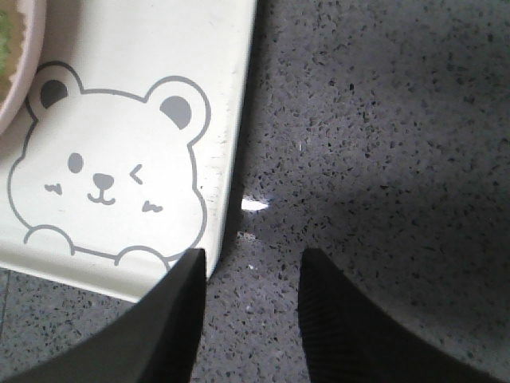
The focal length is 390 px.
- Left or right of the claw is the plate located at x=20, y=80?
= left
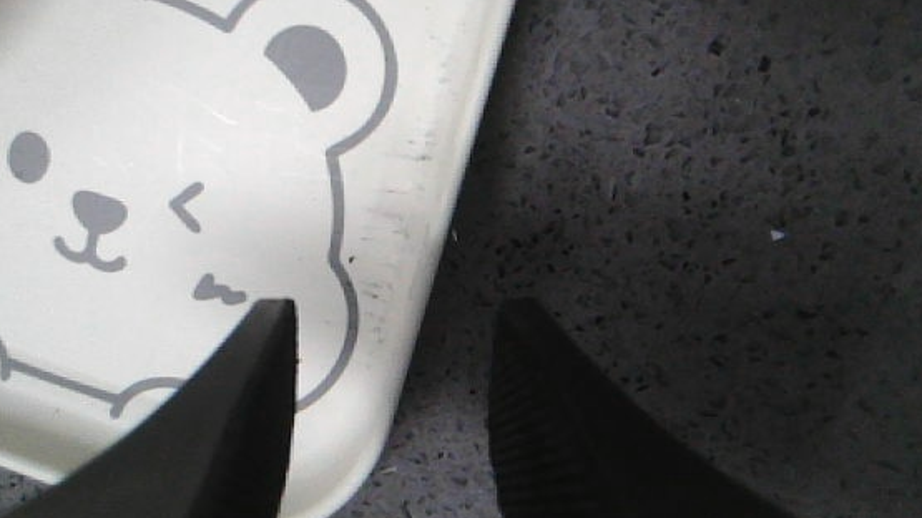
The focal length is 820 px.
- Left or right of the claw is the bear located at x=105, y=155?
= left
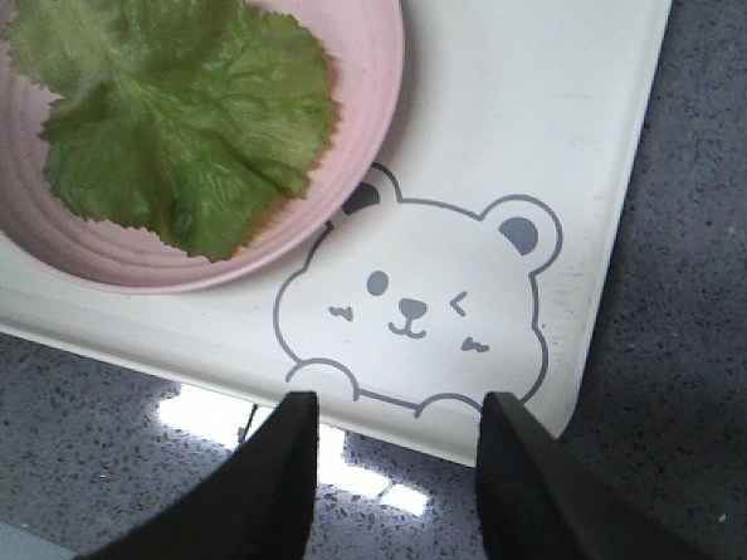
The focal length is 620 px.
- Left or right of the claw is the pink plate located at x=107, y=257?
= left
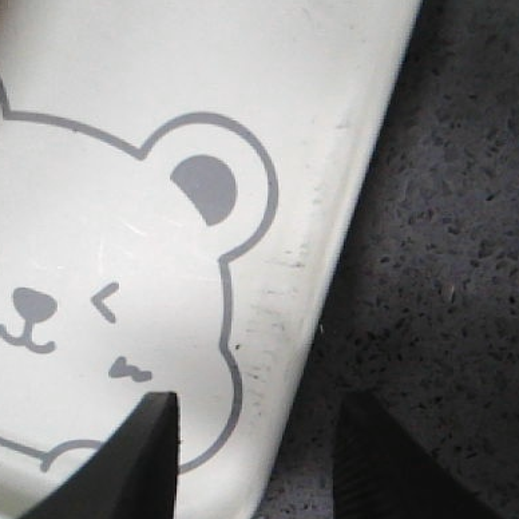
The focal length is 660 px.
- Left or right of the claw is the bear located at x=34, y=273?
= left
